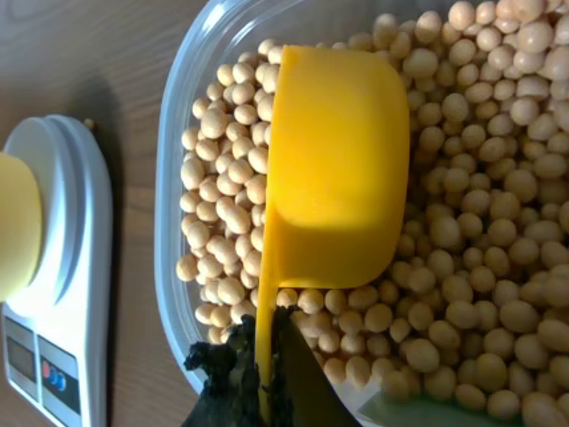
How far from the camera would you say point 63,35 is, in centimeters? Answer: 35.4 centimeters
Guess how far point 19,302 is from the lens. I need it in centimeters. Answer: 29.1 centimeters
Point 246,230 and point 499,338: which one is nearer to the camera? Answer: point 499,338
